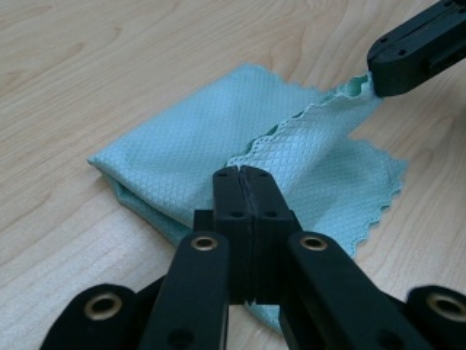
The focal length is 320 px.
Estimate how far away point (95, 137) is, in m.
0.18
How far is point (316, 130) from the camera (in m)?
0.13
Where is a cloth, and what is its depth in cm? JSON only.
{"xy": [249, 114], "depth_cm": 20.0}
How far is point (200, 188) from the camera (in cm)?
14.2
